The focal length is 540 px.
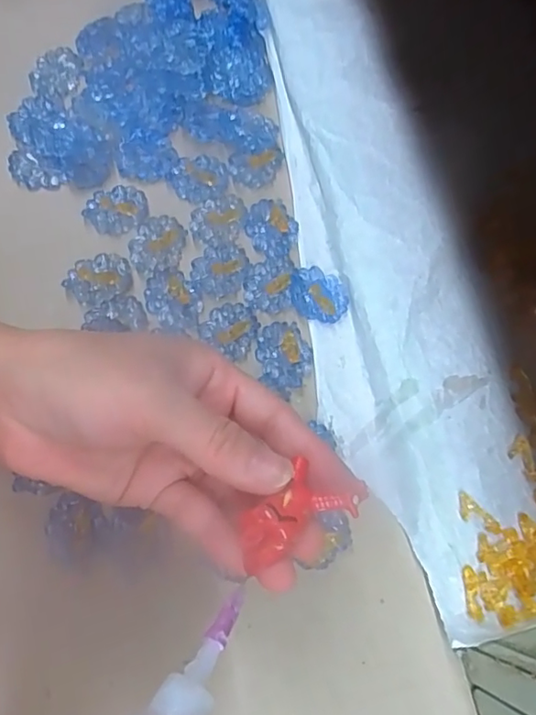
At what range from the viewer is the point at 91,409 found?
0.592ft

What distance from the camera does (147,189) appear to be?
330mm

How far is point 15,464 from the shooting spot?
193 millimetres

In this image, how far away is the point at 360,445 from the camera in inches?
12.40

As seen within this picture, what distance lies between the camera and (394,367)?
1.025 feet

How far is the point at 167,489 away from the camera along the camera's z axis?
0.707 feet

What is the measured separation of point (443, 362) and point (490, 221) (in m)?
0.097

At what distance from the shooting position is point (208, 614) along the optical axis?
0.282 m

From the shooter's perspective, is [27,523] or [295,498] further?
[27,523]

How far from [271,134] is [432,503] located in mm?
239

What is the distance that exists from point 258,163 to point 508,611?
11.25 inches

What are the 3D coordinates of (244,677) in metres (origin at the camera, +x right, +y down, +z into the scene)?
(-0.013, 0.158, 0.277)

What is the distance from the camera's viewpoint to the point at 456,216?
0.338 m

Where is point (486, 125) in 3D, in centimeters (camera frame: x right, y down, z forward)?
(14.1, -15.2, 35.6)

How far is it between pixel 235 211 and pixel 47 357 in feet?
0.597

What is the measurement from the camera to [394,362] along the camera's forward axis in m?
0.313

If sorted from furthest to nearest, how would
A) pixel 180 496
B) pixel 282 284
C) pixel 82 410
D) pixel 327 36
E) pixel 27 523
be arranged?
pixel 327 36 → pixel 282 284 → pixel 27 523 → pixel 180 496 → pixel 82 410

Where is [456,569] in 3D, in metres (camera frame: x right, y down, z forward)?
(0.096, 0.108, 0.292)

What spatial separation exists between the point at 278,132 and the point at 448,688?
12.79 inches

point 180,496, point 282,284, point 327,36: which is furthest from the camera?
point 327,36

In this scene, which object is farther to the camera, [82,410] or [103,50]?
[103,50]

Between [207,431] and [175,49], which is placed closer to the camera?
[207,431]

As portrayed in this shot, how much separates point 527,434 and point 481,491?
0.139ft
